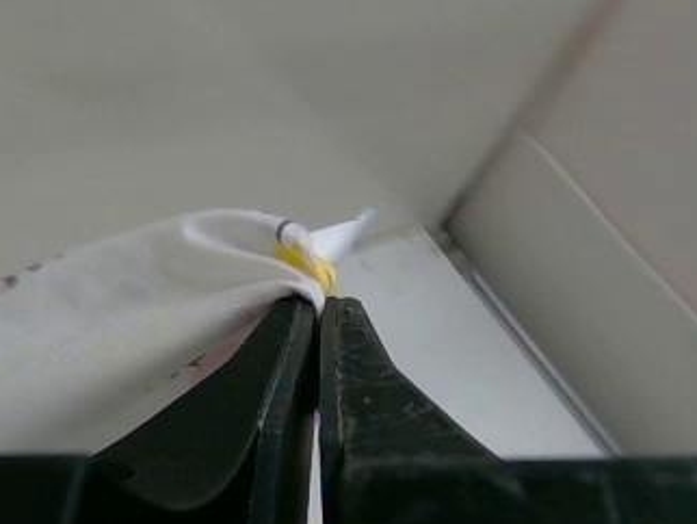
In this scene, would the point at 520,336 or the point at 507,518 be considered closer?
the point at 507,518

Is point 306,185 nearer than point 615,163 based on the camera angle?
Yes

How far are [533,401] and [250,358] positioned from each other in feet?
2.629

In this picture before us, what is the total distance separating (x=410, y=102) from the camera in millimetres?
712

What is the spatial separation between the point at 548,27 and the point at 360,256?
29.9cm

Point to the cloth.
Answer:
(63, 325)

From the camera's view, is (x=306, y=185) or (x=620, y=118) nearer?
(x=306, y=185)

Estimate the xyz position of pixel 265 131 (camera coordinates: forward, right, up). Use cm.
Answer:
(61.2, -6.0, 9.5)

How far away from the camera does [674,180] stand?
80.4 centimetres

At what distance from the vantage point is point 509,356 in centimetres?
90.2

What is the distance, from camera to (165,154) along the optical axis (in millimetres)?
560

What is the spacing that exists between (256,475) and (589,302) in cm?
86.1

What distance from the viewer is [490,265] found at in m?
0.984

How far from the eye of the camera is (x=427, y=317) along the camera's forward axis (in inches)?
34.60

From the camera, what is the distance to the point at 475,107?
802 mm

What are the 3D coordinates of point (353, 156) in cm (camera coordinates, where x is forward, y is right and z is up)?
(73.0, 0.5, 9.1)

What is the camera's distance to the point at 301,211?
2.483 ft

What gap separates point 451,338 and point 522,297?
0.421 feet
